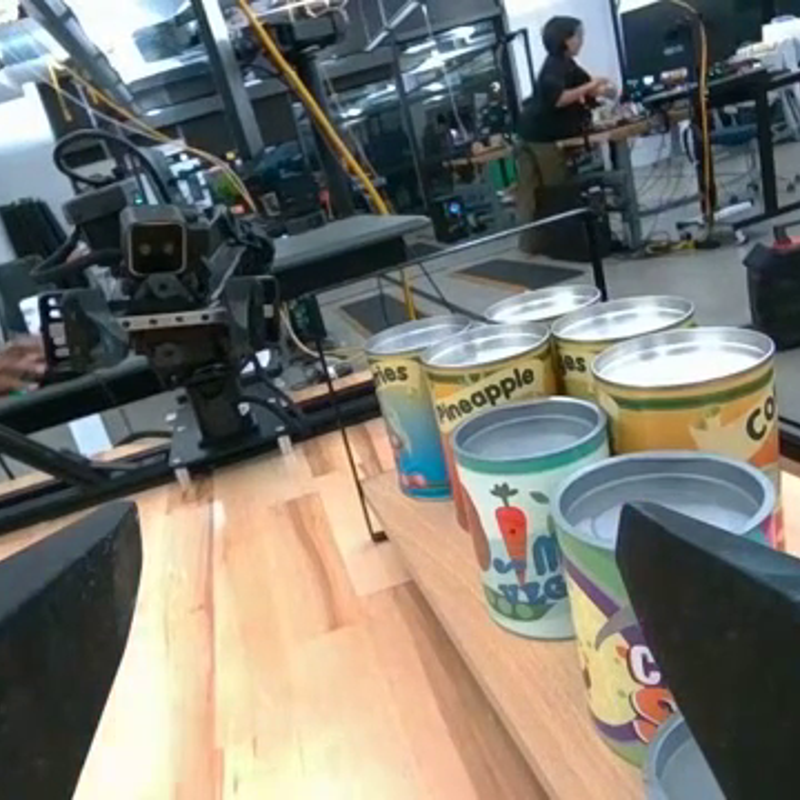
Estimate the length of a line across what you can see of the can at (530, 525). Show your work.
Physical span ≈ 10.1 cm
Opposite edges: (530, 401), (530, 636)
Span in pixels = 636 - 401 = 235 px
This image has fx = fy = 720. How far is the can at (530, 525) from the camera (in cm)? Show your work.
Depth = focal length × physical span / span in pixels = 720 × 10.1 / 235 = 30.9 cm
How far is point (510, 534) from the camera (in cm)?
29.1
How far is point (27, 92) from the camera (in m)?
4.716
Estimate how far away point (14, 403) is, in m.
1.021
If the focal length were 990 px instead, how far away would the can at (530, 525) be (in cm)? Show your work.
Depth = focal length × physical span / span in pixels = 990 × 10.1 / 235 = 42.5 cm
